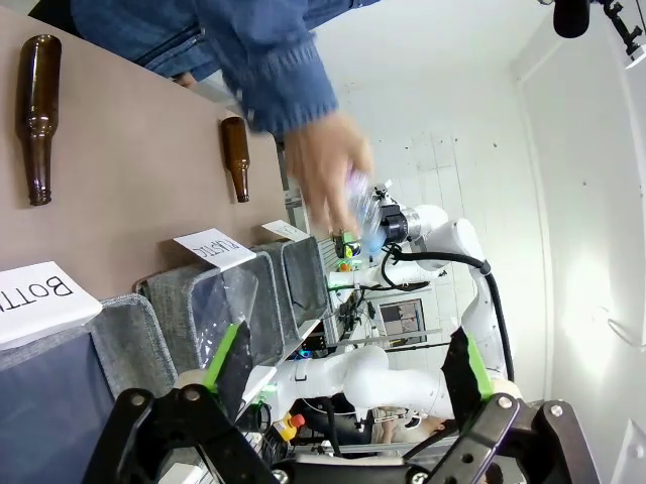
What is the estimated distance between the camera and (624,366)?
1.673 metres

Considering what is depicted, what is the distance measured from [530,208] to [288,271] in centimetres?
275.6

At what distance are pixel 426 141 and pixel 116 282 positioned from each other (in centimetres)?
314.2

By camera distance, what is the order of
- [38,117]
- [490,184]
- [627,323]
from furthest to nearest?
[490,184] → [627,323] → [38,117]

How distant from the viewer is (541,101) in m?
2.382

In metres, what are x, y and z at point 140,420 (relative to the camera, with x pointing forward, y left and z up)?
(0.087, 0.052, -0.049)

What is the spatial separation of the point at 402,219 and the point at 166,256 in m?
0.539

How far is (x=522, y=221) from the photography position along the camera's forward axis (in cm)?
296.6

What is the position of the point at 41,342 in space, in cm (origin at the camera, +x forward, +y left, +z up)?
(29.8, 29.8, -10.1)

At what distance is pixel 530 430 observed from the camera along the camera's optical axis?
0.085 metres

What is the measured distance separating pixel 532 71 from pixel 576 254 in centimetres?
149.1

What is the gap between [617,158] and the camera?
157.5cm

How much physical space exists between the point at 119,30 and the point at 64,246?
1.225ft

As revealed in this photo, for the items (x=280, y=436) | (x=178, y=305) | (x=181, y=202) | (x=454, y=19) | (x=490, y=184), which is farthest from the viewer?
(x=490, y=184)

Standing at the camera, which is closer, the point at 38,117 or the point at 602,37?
the point at 38,117

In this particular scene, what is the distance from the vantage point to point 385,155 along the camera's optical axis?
3293mm

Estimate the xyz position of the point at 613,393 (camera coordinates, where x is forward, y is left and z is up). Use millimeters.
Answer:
(1790, -1983, -1003)

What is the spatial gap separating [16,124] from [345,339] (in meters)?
2.129

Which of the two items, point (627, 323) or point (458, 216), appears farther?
point (458, 216)

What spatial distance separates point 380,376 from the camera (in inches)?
35.05

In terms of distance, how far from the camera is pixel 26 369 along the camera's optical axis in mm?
273

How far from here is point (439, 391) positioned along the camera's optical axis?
852mm

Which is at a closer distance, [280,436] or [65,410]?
[65,410]
